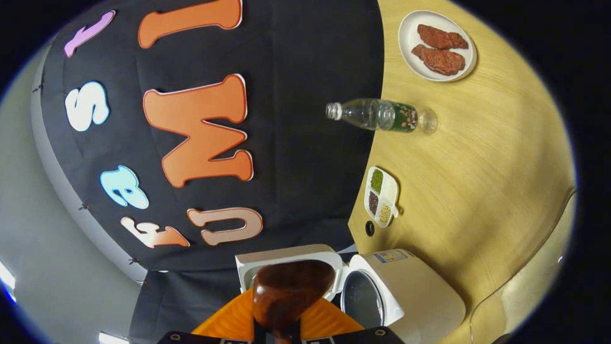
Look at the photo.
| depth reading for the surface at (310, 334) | 2.6 inches. |
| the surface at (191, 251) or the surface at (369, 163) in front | The surface at (369, 163). |
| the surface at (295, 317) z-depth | 2.9 inches. |
